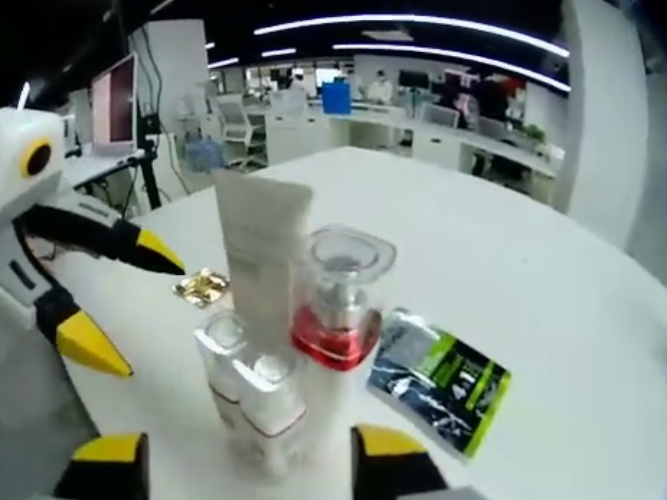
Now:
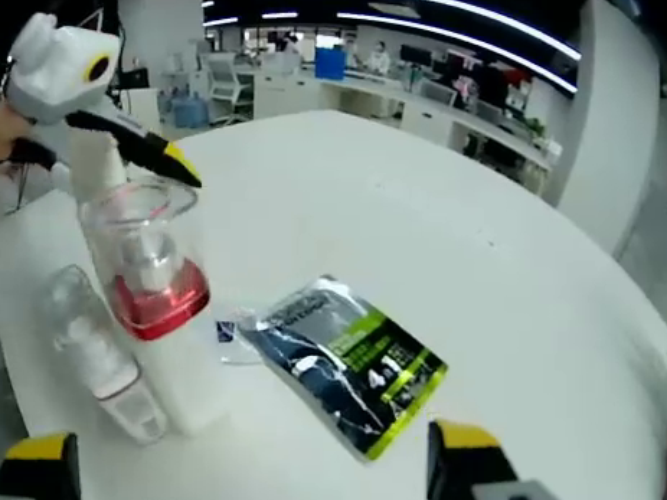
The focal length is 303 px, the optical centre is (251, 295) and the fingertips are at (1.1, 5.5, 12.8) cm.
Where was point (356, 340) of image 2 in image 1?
[437, 361]
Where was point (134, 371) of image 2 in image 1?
[303, 406]
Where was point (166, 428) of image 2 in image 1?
[301, 457]
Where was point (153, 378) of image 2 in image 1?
[316, 410]
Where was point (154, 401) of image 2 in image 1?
[305, 433]
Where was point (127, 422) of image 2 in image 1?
[278, 457]
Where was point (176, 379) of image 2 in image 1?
[340, 406]
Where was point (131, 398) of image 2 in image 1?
[294, 432]
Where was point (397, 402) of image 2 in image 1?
[479, 408]
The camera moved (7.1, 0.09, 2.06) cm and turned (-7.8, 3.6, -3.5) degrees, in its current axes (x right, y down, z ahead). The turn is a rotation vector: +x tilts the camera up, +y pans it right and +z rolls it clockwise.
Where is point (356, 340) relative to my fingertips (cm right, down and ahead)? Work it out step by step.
Same point in image 1: (437, 361)
Lens distortion: too large to triangulate
Depth by eye ≈ 24.6 cm
Right of the camera ≈ 9.0 cm
Down from the camera ≈ 3.9 cm
Offset = (right, down, depth) - fingertips = (9.0, 3.9, 24.6) - (1.1, 5.5, 12.8) = (7.9, -1.6, 11.8) cm
Would the fingertips close on that exact spot? no
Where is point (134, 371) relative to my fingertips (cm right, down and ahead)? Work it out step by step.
Same point in image 1: (303, 406)
Lens distortion: too large to triangulate
Depth by eye ≈ 13.8 cm
Right of the camera ≈ -5.7 cm
Down from the camera ≈ 3.7 cm
Offset = (right, down, depth) - fingertips = (-5.7, 3.7, 13.8) - (1.1, 5.5, 12.8) = (-6.8, -1.8, 1.0) cm
Would the fingertips close on that exact spot? no
